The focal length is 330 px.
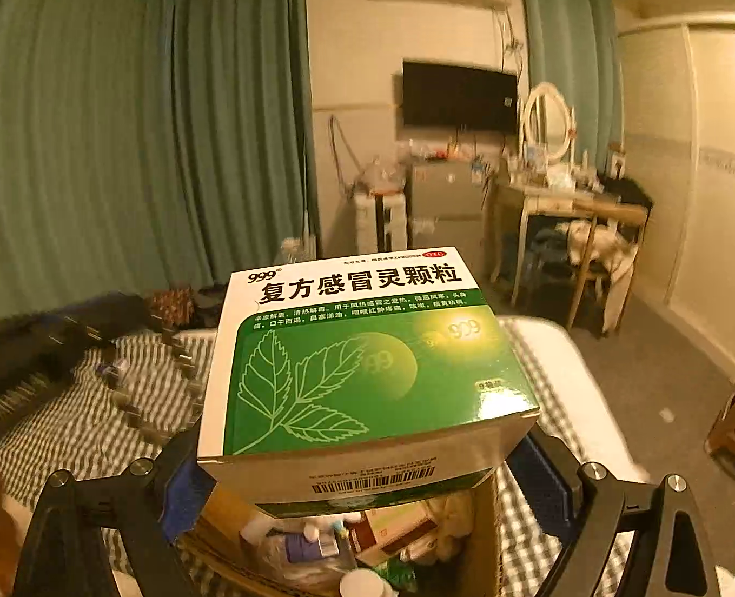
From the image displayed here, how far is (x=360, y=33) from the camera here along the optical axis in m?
1.520

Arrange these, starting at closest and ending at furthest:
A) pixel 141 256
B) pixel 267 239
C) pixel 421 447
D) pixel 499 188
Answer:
pixel 421 447, pixel 141 256, pixel 499 188, pixel 267 239

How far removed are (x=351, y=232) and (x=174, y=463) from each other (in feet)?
6.677

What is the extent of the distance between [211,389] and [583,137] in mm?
2423

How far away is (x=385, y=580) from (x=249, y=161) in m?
2.134

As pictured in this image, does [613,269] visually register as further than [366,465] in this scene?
Yes

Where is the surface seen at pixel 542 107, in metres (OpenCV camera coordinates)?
(1.074, -1.185, 1.608)

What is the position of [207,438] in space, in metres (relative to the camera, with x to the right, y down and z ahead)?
(-0.041, 0.035, 0.072)

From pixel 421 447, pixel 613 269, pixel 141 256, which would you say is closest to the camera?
pixel 421 447

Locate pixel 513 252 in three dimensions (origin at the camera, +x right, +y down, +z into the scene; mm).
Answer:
(853, -273, 1815)

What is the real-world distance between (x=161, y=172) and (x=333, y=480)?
2.145 m

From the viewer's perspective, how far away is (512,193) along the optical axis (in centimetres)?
166.6

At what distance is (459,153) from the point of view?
1.784m

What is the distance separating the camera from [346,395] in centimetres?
8.0

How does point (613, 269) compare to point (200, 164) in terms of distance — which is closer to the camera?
point (613, 269)

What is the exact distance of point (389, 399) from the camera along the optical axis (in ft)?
0.259

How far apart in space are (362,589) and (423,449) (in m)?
0.232

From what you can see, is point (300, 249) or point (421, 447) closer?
point (421, 447)

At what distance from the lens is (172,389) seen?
1.544 ft

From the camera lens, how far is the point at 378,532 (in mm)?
265

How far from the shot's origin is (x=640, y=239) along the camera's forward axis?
1228 millimetres

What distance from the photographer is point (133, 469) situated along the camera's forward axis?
0.217 ft

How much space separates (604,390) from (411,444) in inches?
57.73
